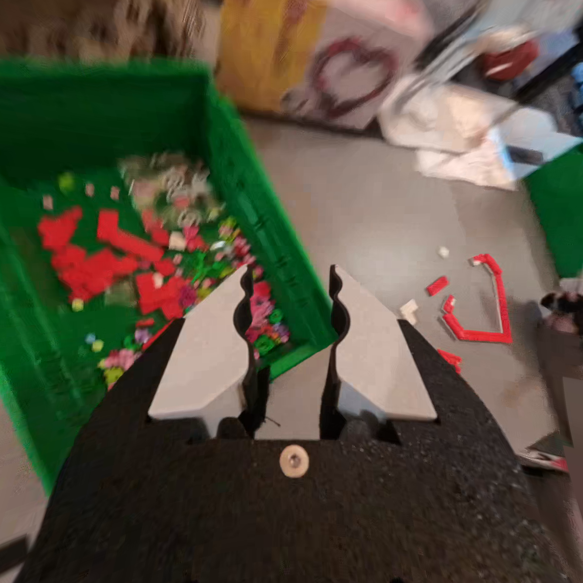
How far is the green parts bin at 271,239 to the grey table at 372,220? 21.8 cm
How far is pixel 163,341 located from pixel 44,186? 28.6 cm
How far from pixel 560,95 is pixel 546,543? 475.0 cm
If I drew a straight line from pixel 64,256 to pixel 210,256, how long would it be? 13.3 cm
Does the green parts bin at 271,239 lie beyond 60 cm of the camera? nope
Camera-to-grey table at 372,220 range? 39.4 cm
is pixel 546,543 nearer to camera compared to pixel 210,256 yep
